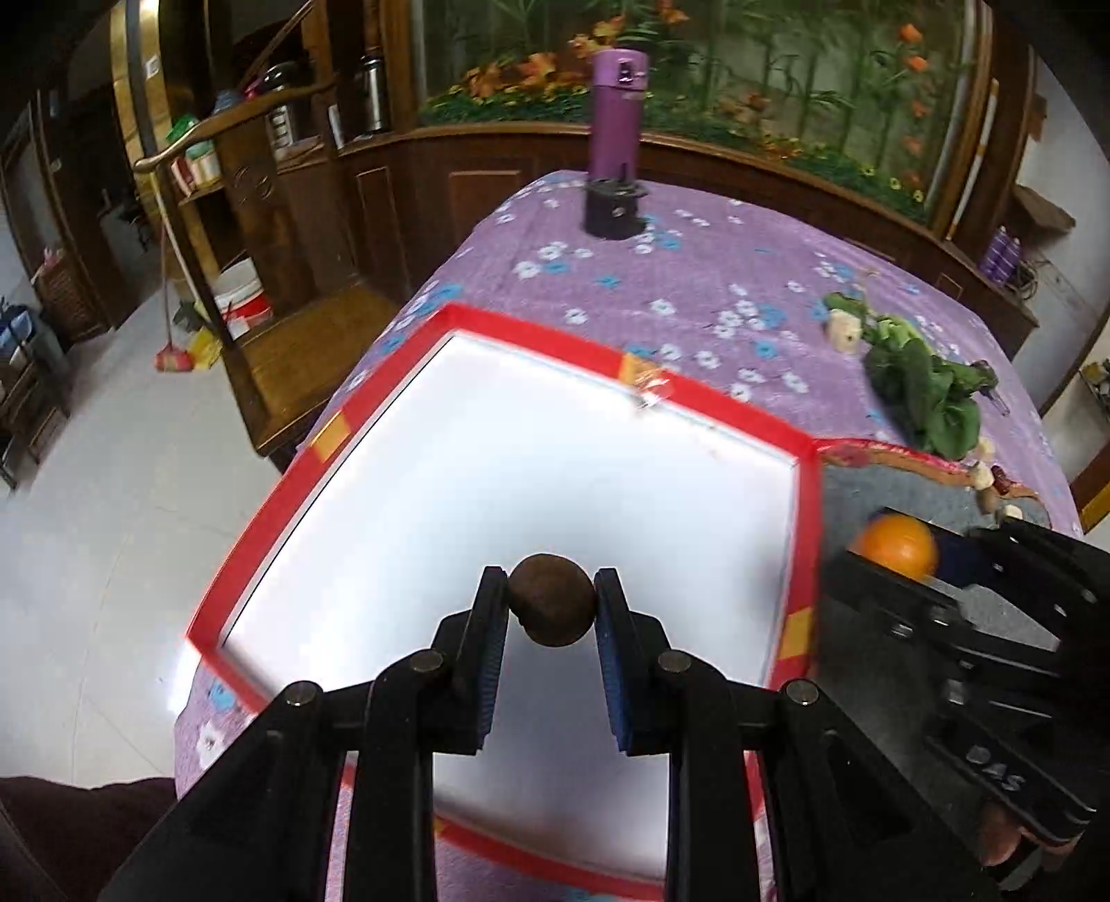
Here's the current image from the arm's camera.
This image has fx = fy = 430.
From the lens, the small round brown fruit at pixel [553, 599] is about 0.110 m away.
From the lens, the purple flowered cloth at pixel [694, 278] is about 0.378 m away.
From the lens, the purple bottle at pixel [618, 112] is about 0.354 m away.
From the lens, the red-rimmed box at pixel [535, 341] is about 0.270 m away.
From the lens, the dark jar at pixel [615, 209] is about 0.388 m away.
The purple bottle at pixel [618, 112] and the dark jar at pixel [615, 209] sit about 0.135 m from each other.
